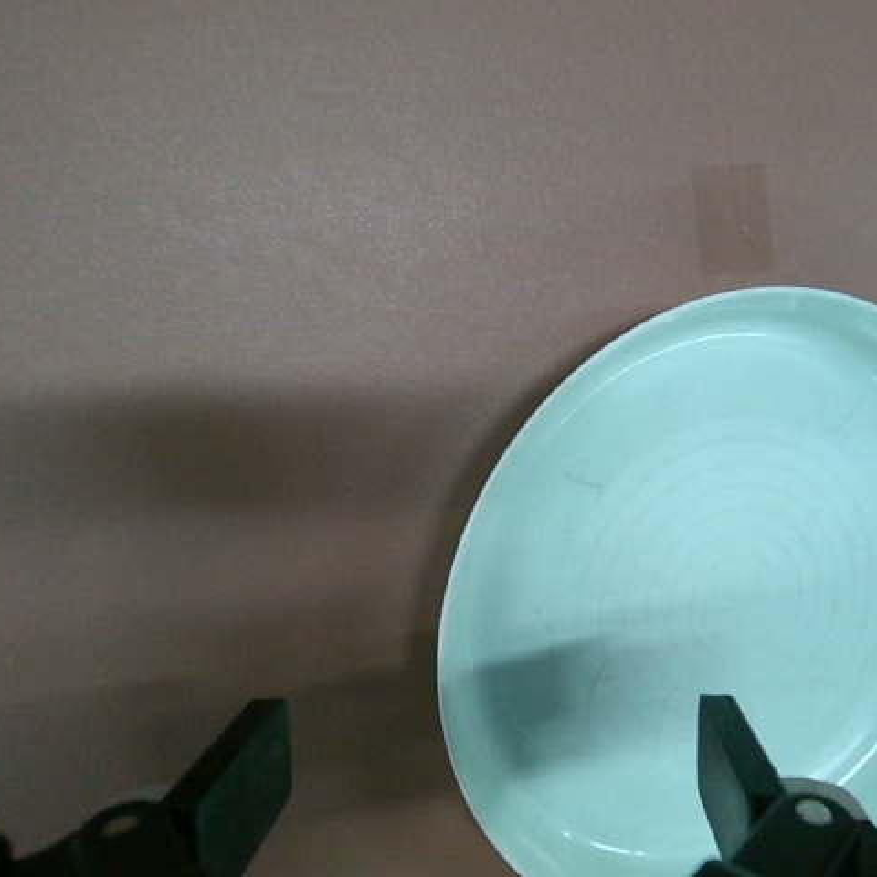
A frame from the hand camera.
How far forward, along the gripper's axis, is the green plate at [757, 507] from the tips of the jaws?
around 1.8 in
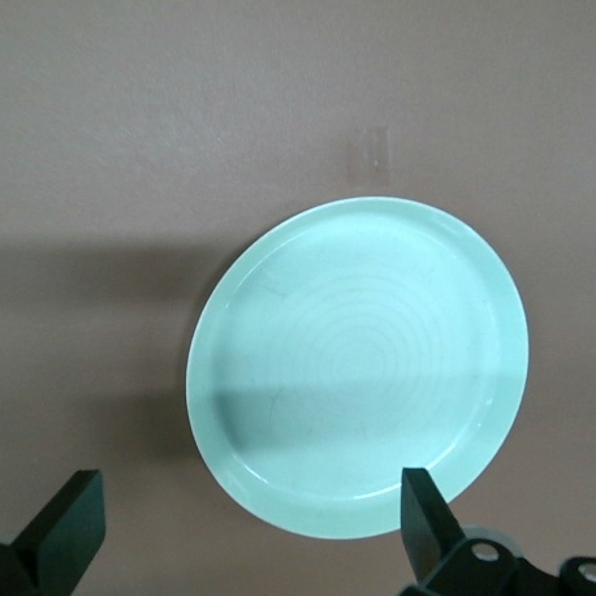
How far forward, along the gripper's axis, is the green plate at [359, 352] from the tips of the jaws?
around 4.4 in
